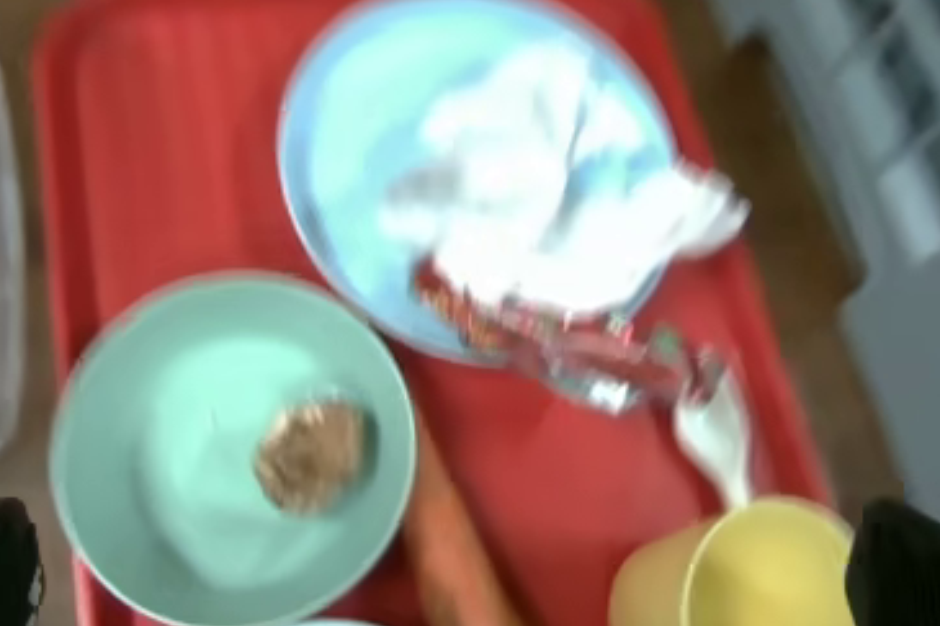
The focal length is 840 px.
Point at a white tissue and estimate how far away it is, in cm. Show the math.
Pixel: (544, 240)
Edge pixels: (440, 100), (641, 285)
Apparent size = √((641 − 440)² + (285 − 100)²) = 273 px
Actual size ≈ 11.9 cm
Depth = focal length × actual size ÷ apparent size = 840 × 11.9 ÷ 273 = 36.6 cm
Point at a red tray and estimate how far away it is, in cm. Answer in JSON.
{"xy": [173, 47], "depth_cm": 38.3}
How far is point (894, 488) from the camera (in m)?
0.386
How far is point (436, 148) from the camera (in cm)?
36.7
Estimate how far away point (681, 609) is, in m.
0.259
